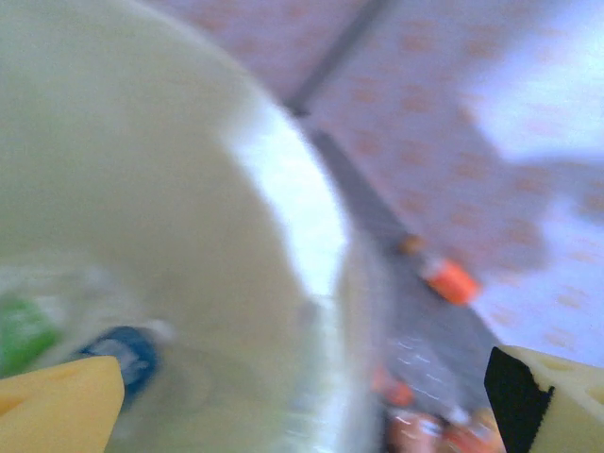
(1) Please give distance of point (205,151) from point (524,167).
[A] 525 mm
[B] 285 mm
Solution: [A] 525 mm
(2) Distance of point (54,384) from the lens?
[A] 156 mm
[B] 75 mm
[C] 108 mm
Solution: [B] 75 mm
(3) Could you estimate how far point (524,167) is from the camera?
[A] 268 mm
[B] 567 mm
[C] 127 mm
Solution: [B] 567 mm
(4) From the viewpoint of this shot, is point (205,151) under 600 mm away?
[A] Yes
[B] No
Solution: [A] Yes
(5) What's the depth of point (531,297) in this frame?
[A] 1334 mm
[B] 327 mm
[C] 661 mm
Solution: [C] 661 mm
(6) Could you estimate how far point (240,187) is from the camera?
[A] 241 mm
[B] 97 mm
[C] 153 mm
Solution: [A] 241 mm
